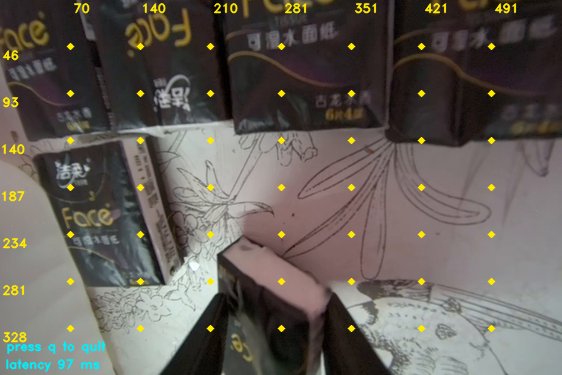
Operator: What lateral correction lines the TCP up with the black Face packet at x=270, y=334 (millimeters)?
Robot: Left: 2 millimetres.
